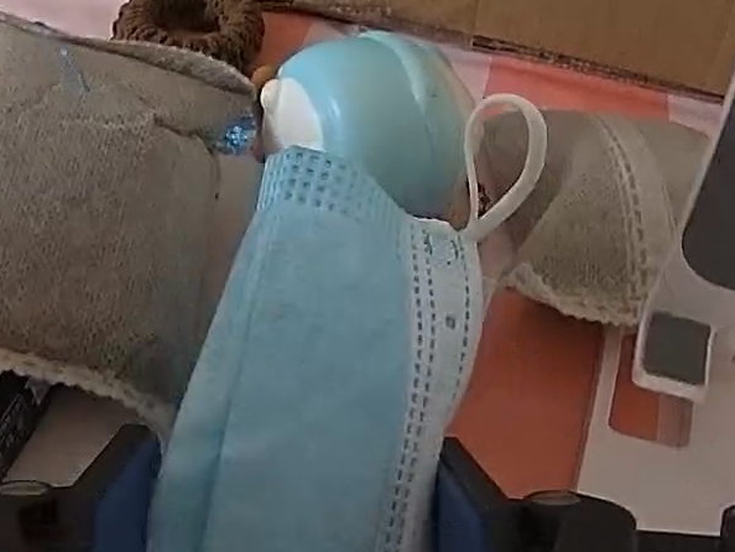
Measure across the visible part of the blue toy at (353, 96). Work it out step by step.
Real span ≈ 4.4 cm
Opposite edges: (283, 62), (461, 149)
Span in pixels = √((461 − 283)² + (149 − 62)²) = 198 px
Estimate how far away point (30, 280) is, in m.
0.169
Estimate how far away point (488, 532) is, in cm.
9.6
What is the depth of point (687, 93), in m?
0.260
